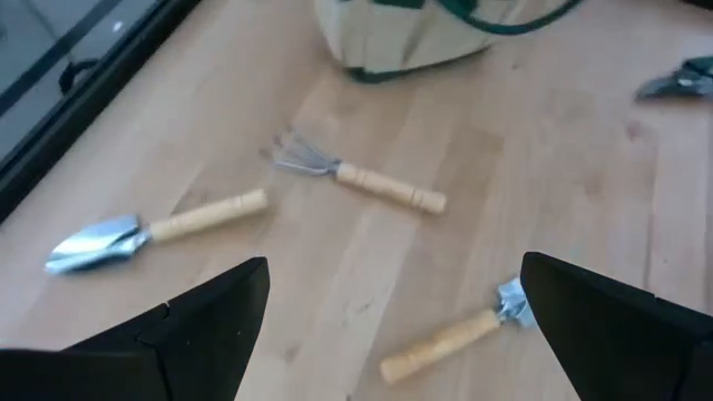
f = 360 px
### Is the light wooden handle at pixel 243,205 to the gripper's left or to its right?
left

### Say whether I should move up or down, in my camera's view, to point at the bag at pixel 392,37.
up

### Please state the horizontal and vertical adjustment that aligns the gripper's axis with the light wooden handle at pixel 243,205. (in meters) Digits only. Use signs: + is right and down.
[-0.101, 0.041]

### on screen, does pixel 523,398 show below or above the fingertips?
below

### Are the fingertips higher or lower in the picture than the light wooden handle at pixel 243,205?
lower

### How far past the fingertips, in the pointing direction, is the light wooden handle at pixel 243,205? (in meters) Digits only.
0.166

